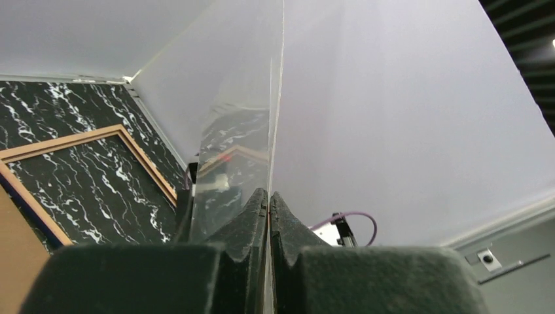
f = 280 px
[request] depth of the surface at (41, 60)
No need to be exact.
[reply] It's about 66 cm away.
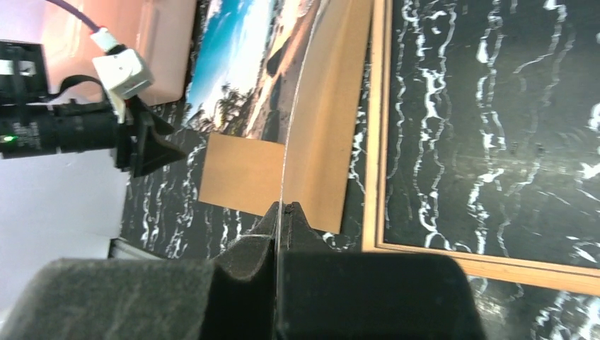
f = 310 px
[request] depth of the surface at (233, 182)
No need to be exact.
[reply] It's about 54 cm away.
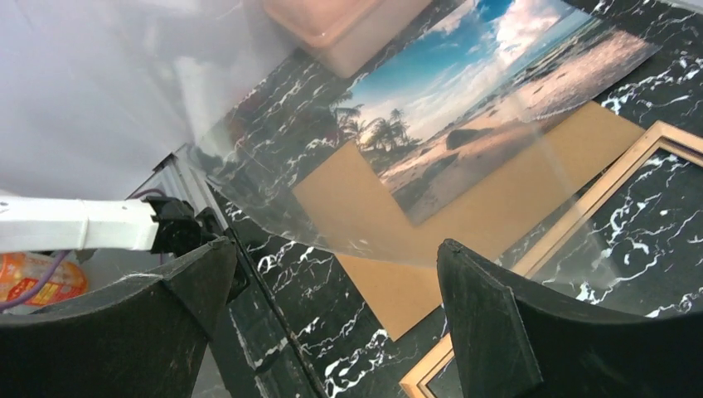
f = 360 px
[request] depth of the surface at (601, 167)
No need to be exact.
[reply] It's about 44 cm away.
